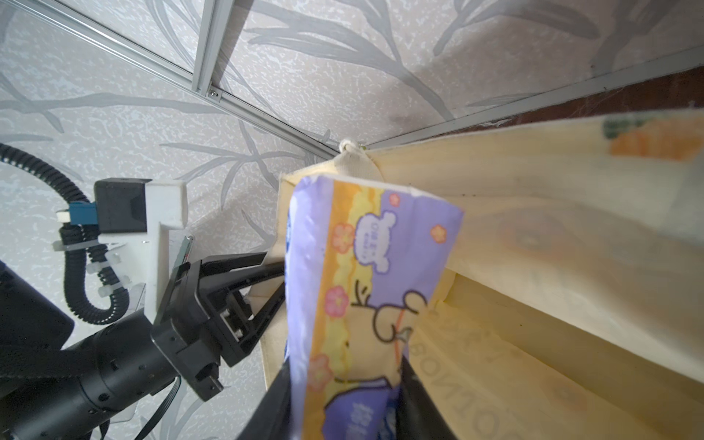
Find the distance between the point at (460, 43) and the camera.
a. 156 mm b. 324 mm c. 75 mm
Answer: b
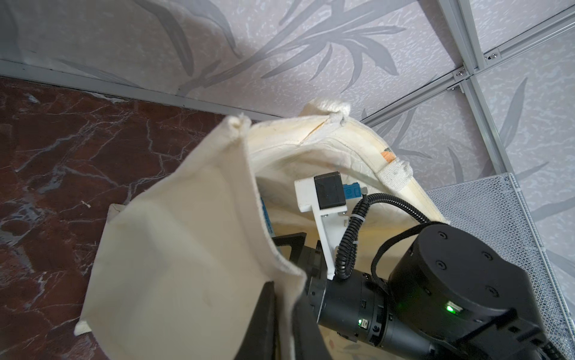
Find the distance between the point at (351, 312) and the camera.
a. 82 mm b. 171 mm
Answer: b
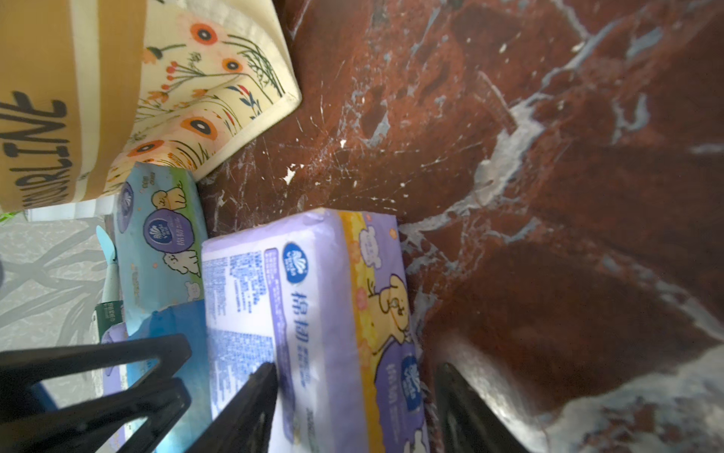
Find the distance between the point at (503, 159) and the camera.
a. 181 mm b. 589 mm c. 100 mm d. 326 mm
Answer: c
